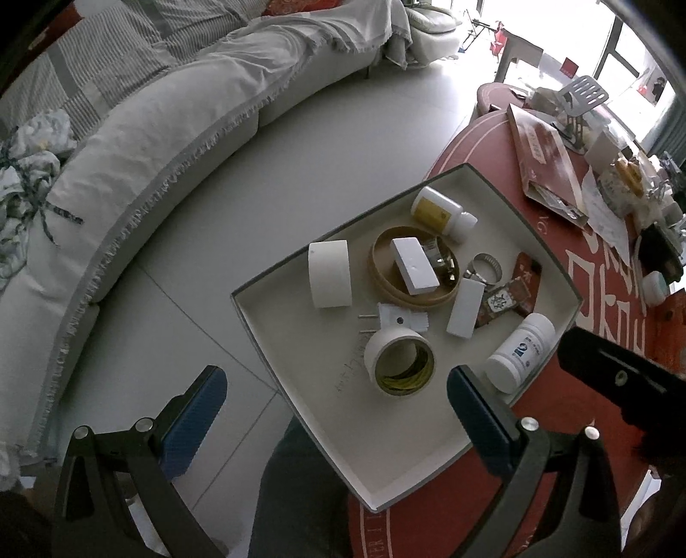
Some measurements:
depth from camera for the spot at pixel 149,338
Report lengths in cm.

67.4 centimetres.

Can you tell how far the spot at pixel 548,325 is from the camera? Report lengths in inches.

7.0 inches.

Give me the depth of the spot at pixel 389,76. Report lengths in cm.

119.5 centimetres.

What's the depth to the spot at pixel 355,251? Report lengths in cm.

24.7 centimetres.

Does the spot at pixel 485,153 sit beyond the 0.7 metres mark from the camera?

No.

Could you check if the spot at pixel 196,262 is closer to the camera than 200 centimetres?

Yes.

